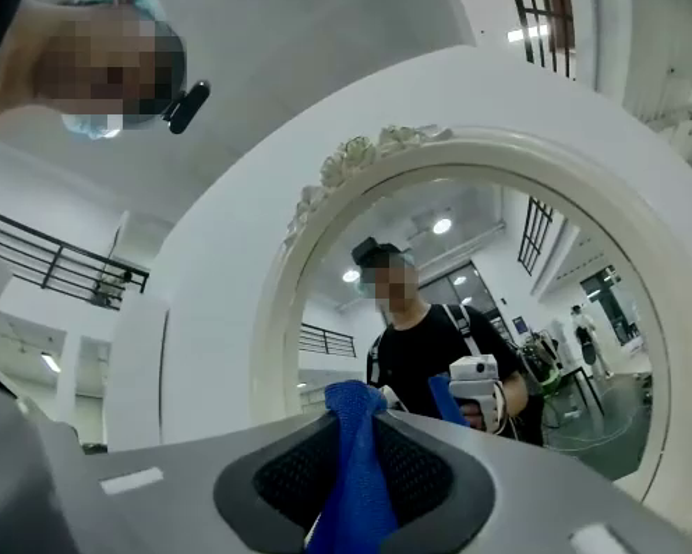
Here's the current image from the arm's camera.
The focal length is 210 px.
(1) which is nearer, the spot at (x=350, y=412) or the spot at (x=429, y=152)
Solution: spot at (x=350, y=412)
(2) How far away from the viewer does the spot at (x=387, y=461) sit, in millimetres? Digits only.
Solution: 74
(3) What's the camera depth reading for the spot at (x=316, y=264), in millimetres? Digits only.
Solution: 370
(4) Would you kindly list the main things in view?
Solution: In view are a mirror with an ornate frame, a person and their reflection, the gripper, black railings and ceiling lights.
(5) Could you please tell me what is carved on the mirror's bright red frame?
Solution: The mirror's frame is actually white or cream rather than red, and it has what look like carved flowers on it.
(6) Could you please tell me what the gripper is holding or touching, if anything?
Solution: Something blue, possibly a cloth.
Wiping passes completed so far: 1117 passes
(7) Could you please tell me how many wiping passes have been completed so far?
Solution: So far, 1117 wiping passes have been completed.
